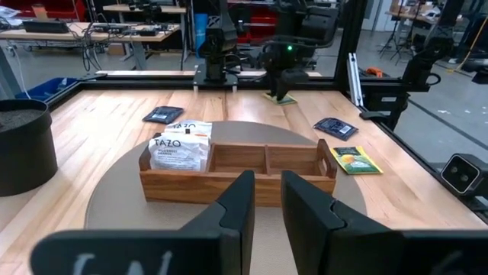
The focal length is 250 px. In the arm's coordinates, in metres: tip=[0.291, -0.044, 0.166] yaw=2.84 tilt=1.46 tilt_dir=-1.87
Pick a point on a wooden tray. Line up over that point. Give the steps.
Wooden tray: pixel (180, 186)
Going straight down, the gripper lands: below the image
Gap right in the image: about -0.088 m
Gap up in the image: about 0.161 m
Image right, in the arm's axes = (cos(yaw), sin(yaw)) = (cos(2.84), sin(2.84)) = (-0.955, 0.297)
Image up, in the arm's axes = (-sin(yaw), cos(yaw)) = (-0.297, -0.955)
Move = gap right * image right + gap up * image up = -0.088 * (-0.955, 0.297) + 0.161 * (-0.297, -0.955) = (0.036, -0.180) m
Goal = tip + move = (0.291, -0.044) + (0.036, -0.180) = (0.327, -0.224) m
Length of the move = sqrt(0.036^2 + (-0.180)^2) = 0.184 m
Lined up already (within 0.02 m)? 0.184 >= 0.02, so no
